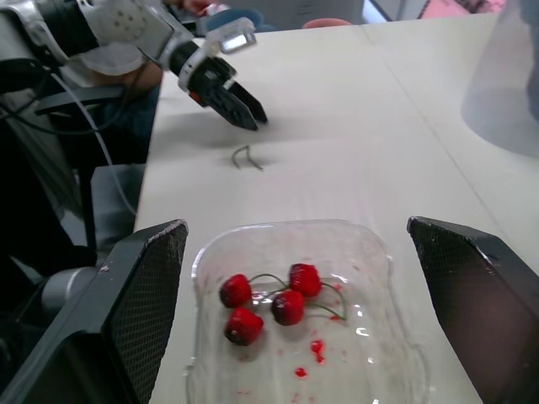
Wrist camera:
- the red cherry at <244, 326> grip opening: 27 mm
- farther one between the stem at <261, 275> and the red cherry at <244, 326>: the stem
